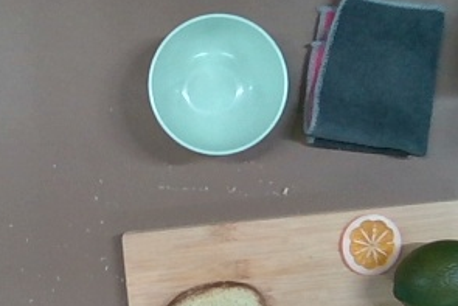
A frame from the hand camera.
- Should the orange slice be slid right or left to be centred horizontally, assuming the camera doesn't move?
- Left.
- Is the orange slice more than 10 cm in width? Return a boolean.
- False
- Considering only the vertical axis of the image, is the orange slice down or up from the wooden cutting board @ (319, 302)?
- Up.
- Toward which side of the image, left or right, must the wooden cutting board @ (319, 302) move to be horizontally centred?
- Left.
